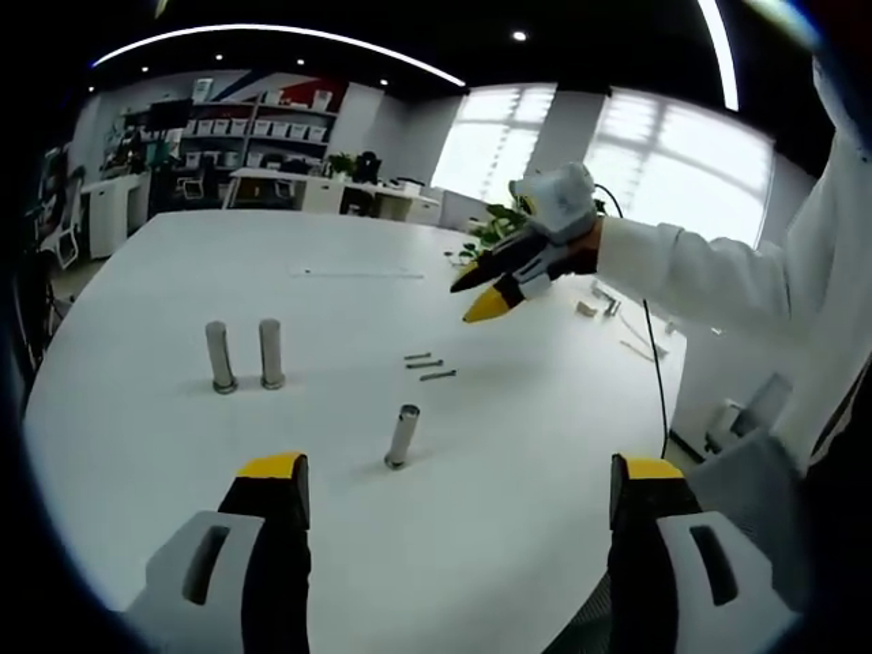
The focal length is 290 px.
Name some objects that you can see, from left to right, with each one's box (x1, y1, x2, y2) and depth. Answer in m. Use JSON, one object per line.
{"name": "metal cylinder", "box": [206, 322, 237, 394], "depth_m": 0.196}
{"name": "white desk", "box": [223, 168, 440, 221], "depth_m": 3.287}
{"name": "metal cylinder", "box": [259, 319, 285, 390], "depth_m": 0.227}
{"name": "green potted plant", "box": [327, 153, 356, 181], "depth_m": 2.845}
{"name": "office chair", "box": [341, 151, 382, 217], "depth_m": 3.763}
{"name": "metal cylinder", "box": [384, 405, 420, 470], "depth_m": 0.207}

